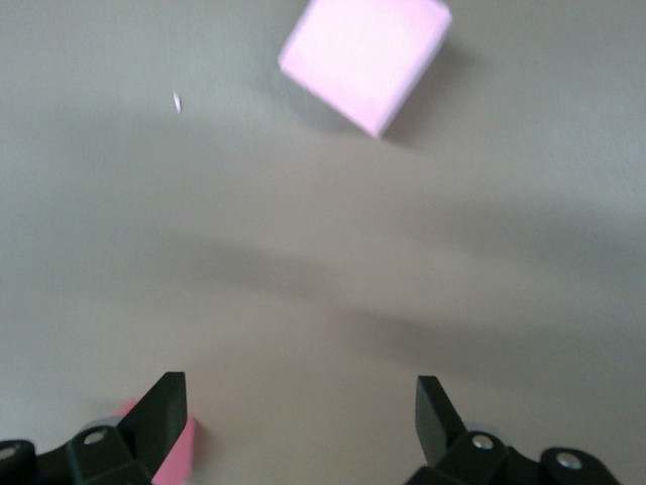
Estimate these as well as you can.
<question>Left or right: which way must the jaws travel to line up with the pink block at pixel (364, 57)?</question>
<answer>Right.</answer>
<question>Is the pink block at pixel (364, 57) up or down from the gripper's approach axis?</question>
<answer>Up.</answer>
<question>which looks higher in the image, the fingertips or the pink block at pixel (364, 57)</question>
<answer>The pink block at pixel (364, 57).</answer>
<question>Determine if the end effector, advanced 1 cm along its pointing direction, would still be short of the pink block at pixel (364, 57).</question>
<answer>Yes.</answer>
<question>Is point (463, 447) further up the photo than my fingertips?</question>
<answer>No.</answer>
